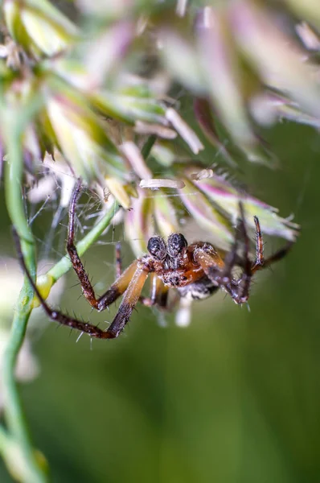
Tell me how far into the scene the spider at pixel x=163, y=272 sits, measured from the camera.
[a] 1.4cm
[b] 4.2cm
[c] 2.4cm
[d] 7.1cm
[b]
